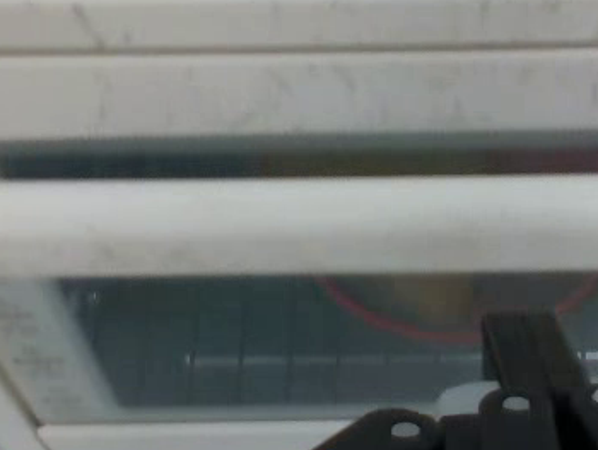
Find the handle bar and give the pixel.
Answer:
(381,221)

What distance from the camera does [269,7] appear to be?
0.807 ft

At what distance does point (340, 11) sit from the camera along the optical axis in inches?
9.66

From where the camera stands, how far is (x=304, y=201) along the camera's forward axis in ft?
0.787

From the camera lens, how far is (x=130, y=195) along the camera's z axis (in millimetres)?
244

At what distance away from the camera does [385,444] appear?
0.137 m

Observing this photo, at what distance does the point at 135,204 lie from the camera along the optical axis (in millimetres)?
242

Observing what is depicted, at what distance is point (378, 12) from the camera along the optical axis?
0.245 metres
